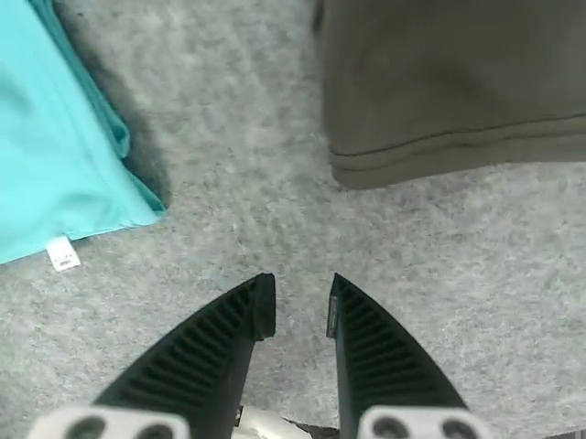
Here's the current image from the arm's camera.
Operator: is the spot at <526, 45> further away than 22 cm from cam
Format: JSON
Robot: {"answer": false}
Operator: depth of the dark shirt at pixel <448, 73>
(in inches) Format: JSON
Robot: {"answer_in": 5.5}
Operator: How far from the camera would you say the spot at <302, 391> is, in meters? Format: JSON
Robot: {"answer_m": 0.255}
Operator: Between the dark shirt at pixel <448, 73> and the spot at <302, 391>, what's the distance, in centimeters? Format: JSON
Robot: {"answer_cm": 19.9}
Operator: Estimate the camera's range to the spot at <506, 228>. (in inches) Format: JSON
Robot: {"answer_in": 7.6}
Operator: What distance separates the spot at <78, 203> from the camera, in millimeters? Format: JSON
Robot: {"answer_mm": 188}
